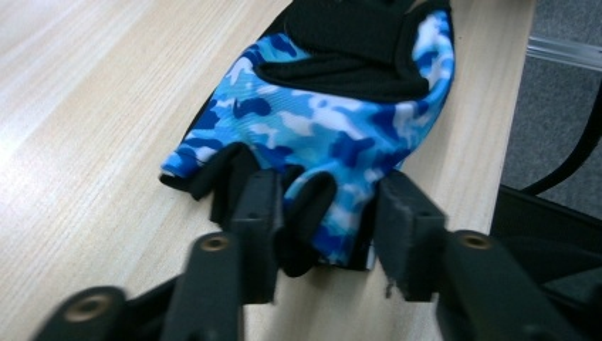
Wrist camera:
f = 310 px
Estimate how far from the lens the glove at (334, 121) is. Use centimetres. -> 9.7 cm.
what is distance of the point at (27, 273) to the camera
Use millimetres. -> 112 mm.
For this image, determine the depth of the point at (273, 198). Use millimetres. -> 78 mm.
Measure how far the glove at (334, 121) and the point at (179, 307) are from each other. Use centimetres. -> 6.8 cm.
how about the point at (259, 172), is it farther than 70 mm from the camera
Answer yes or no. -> Yes.
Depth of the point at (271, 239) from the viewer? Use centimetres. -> 6.7 cm.
